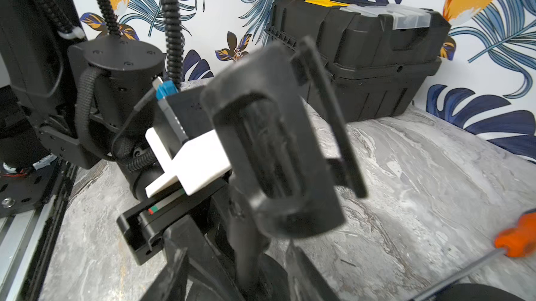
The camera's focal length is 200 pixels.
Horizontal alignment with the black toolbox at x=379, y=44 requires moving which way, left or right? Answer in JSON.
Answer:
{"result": "right"}
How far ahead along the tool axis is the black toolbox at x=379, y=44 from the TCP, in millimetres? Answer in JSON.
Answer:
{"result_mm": 301}
